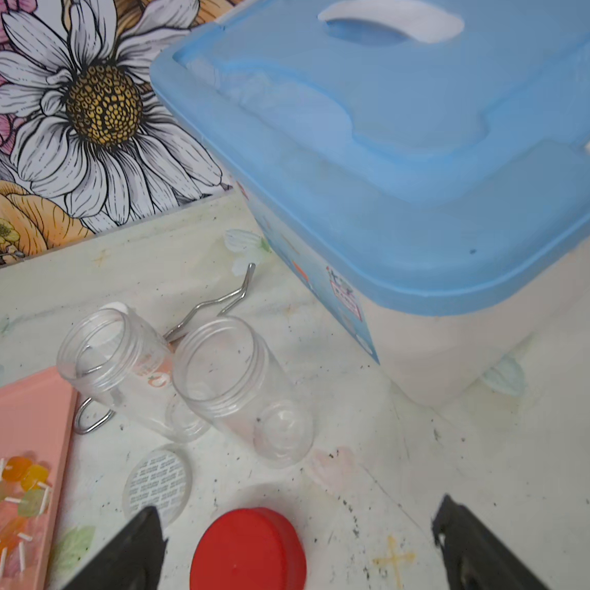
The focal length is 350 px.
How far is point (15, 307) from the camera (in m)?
0.489
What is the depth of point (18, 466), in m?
0.326
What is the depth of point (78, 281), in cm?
48.1
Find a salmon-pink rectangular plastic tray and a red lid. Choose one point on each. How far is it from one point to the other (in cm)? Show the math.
Salmon-pink rectangular plastic tray: pixel (18, 420), depth: about 36.5 cm
Red lid: pixel (248, 562), depth: about 21.3 cm
Difference in the image plane: about 27.0 cm
Depth difference = 36.5 - 21.3 = 15.2 cm
Straight-line distance = sqrt(difference in the image plane^2 + depth difference^2) = sqrt(27.0^2 + 15.2^2) = 31.0 cm
